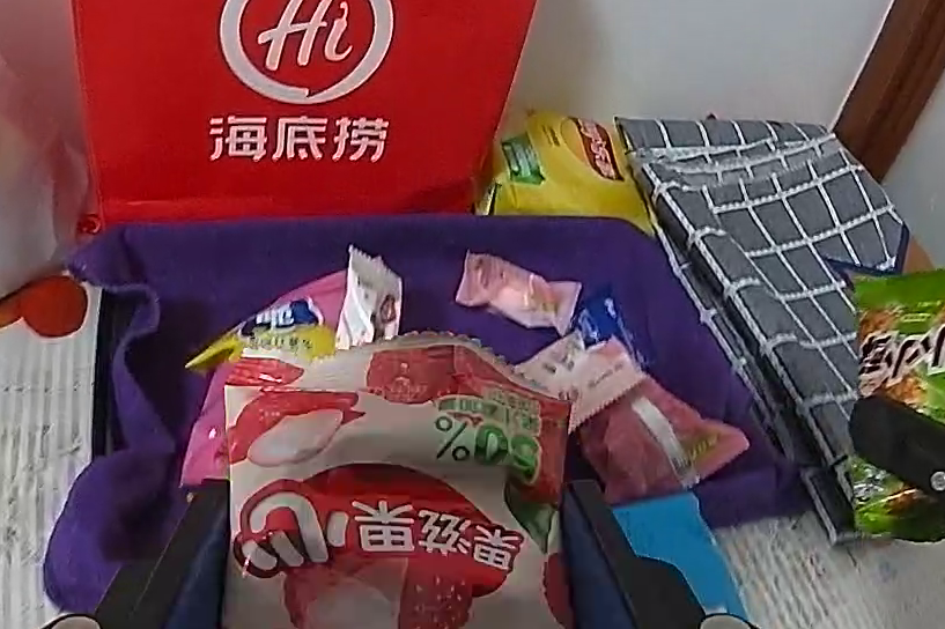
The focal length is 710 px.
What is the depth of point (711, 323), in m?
0.43
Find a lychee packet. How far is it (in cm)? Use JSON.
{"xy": [393, 594], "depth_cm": 9.7}
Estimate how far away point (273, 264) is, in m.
0.40
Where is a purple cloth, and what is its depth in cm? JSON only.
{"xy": [181, 281], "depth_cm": 38.4}
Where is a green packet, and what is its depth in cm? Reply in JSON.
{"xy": [939, 339], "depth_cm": 15.6}
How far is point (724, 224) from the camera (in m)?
0.47
